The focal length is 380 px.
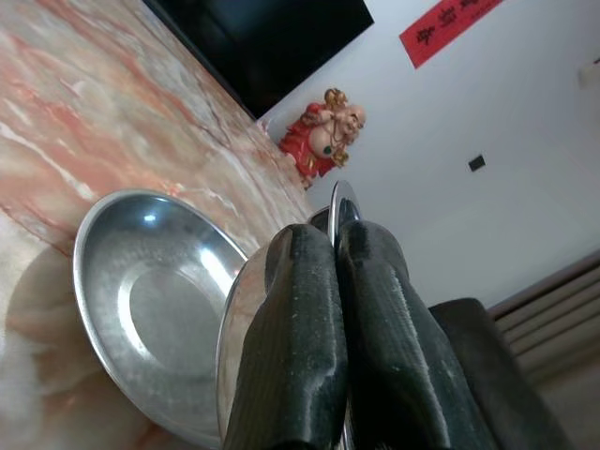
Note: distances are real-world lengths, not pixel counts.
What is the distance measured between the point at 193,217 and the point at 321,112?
1.186 metres

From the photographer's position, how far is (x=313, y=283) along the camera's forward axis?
0.067 metres

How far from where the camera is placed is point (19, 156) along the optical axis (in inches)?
9.80

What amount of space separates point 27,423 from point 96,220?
11.1 cm

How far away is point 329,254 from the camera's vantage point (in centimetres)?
8.2

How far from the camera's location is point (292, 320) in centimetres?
6.0

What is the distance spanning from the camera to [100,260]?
0.770ft

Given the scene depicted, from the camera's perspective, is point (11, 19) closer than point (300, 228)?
No

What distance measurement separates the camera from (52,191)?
0.831ft

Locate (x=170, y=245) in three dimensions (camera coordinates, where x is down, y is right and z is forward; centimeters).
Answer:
(1.3, -10.3, 29.4)

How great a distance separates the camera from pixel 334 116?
141.9cm

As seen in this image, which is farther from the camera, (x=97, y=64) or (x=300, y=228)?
(x=97, y=64)

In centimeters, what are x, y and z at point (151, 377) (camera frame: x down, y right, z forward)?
(8.4, -8.6, 21.4)

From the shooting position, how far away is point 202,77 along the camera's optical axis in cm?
81.8

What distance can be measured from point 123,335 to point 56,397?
0.049 meters

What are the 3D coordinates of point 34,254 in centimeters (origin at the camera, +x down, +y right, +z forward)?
(1.4, -15.0, 21.1)

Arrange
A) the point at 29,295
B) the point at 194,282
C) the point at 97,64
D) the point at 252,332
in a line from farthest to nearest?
1. the point at 97,64
2. the point at 194,282
3. the point at 29,295
4. the point at 252,332

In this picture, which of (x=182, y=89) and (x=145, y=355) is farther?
(x=182, y=89)

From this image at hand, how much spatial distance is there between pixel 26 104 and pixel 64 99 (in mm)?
49

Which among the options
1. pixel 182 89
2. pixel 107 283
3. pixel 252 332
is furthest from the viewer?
pixel 182 89

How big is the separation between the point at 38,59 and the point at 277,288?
0.390 metres

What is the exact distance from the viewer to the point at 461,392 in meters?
0.058

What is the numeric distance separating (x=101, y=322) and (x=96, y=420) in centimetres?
5.2
